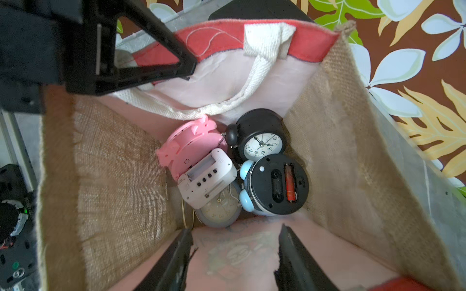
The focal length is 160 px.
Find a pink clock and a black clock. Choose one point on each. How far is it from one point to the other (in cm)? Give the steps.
Pink clock: pixel (196, 137), depth ≈ 24.2 cm
Black clock: pixel (256, 133), depth ≈ 25.3 cm
Gap across the image ≈ 9.0 cm
Depth gap = 25.3 − 24.2 = 1.1 cm
Distance = √(gap across the image² + depth gap²) = √(9.0² + 1.1²) = 9.1 cm
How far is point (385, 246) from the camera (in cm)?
12.1
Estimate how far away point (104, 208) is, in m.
0.155
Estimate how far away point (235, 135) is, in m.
0.260
